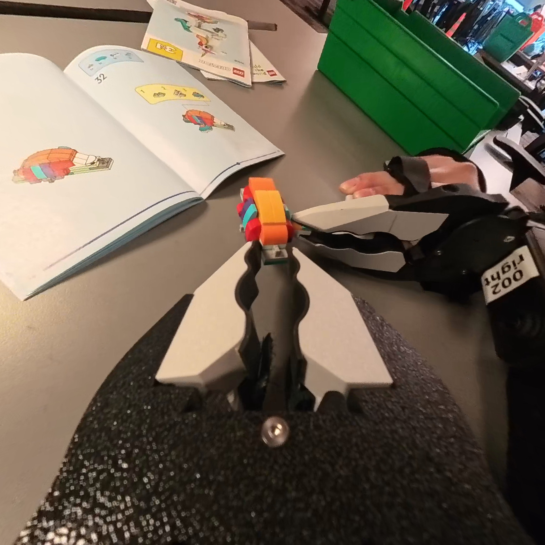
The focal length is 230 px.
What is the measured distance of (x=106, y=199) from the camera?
152mm

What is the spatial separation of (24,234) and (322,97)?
407mm

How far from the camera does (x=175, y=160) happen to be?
194 mm

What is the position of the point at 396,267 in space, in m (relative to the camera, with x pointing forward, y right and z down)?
(0.194, 0.105, -0.004)

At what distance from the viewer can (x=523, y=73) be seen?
2.64 meters

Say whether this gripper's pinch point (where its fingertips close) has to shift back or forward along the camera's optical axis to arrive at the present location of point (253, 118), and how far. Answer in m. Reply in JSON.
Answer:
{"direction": "forward", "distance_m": 0.118}

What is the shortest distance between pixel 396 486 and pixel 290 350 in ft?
0.39

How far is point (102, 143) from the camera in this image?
6.63 inches

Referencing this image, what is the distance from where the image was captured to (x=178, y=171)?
193 millimetres

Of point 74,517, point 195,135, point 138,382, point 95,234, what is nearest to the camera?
point 74,517

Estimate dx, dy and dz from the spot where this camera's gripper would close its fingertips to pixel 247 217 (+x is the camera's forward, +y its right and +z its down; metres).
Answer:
(-0.004, -0.016, -0.020)

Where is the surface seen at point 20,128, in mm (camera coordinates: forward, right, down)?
(153, -169, -97)

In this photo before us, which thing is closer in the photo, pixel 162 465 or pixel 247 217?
pixel 162 465

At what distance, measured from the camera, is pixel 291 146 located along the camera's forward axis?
271mm

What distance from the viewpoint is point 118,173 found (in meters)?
0.16

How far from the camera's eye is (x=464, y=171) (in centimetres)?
17.6

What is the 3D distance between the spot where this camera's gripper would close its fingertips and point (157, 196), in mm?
92

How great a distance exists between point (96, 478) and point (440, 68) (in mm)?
466

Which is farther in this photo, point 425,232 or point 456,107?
point 456,107

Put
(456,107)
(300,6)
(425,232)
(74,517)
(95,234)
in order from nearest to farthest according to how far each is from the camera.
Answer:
1. (74,517)
2. (95,234)
3. (425,232)
4. (456,107)
5. (300,6)

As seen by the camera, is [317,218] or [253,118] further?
[253,118]

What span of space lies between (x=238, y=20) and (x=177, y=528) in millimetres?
539

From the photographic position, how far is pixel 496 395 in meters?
0.20

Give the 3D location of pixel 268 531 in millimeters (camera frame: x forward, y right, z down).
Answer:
(38, -1, 43)

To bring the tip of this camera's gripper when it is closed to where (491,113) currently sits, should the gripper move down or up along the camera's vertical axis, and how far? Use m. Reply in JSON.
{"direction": "up", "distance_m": 0.182}

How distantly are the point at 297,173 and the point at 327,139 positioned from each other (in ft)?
0.33

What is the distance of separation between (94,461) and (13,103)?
23.8cm
